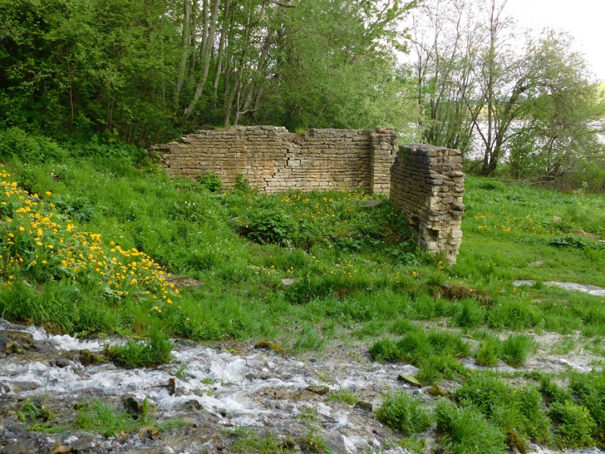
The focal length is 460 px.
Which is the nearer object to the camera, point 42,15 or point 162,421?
point 162,421

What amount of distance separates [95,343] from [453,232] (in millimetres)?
7228

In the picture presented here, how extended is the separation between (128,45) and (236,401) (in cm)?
945

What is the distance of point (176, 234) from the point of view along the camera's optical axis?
8.03 m

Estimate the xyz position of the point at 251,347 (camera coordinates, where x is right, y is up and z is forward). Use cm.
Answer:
(-53, -125, 475)

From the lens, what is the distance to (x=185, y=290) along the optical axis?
604cm

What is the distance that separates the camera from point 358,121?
15.2m

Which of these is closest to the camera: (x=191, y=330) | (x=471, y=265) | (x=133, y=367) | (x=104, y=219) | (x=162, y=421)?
(x=162, y=421)

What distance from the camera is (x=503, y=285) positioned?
7.72 m

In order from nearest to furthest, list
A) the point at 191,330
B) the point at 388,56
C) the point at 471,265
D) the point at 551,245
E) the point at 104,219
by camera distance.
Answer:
the point at 191,330 → the point at 104,219 → the point at 471,265 → the point at 551,245 → the point at 388,56

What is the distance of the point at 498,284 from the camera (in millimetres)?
7703

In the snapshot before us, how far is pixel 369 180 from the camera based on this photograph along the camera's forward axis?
14.1 metres

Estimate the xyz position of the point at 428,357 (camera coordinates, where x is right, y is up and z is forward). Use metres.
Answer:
(1.32, -1.37, 4.81)

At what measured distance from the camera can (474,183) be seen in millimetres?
18656

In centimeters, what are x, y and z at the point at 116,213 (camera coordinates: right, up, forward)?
(-324, 24, 802)

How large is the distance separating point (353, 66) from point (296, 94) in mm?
2455

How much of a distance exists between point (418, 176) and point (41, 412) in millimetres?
8439

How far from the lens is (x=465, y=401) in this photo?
3.96 metres

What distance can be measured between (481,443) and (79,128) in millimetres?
10571

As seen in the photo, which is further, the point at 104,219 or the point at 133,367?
the point at 104,219

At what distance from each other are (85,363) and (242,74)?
12.6 meters

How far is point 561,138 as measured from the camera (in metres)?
20.9
